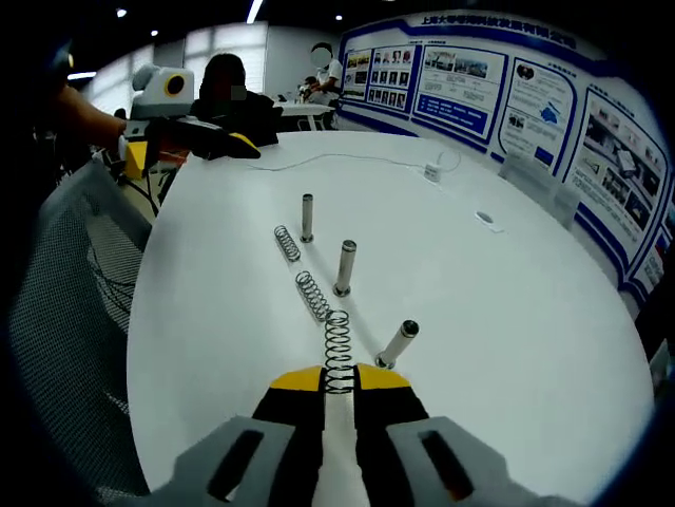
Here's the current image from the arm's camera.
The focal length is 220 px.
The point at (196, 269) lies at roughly 20.8 cm from the camera.
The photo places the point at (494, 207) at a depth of 44.6 cm.
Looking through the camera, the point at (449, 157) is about 75.3 cm away.
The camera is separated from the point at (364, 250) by 26.2 cm.
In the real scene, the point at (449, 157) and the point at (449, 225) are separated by 60.5 cm, point to point.
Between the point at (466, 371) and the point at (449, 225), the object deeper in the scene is the point at (449, 225).
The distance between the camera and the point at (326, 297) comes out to 20.8 cm.
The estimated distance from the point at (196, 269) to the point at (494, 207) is 60.5 cm.
